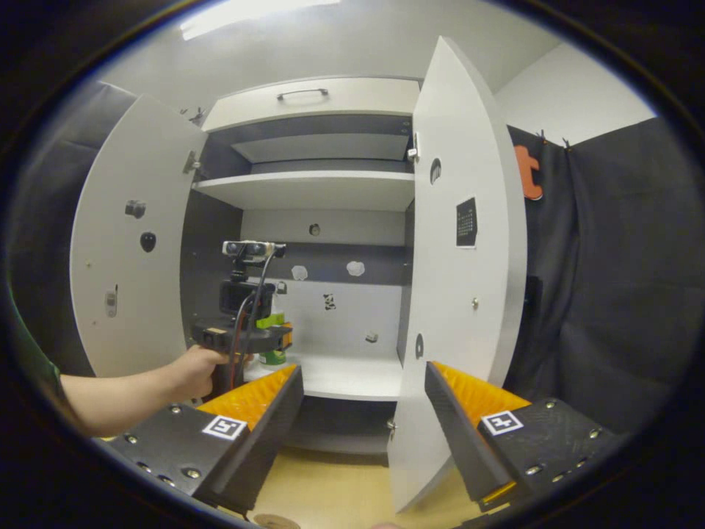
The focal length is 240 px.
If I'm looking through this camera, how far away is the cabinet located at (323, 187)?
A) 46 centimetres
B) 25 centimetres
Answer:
A)
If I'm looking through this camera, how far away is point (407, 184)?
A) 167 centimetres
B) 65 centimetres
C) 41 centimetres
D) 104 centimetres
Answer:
C)
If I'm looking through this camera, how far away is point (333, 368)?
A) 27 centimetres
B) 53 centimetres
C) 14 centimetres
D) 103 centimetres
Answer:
B)
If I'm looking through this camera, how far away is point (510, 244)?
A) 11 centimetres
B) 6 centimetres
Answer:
A)
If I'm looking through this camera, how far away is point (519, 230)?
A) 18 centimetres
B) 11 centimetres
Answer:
B)
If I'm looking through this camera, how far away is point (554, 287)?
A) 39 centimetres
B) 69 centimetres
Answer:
B)
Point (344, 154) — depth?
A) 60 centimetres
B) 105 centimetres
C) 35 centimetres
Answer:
A)
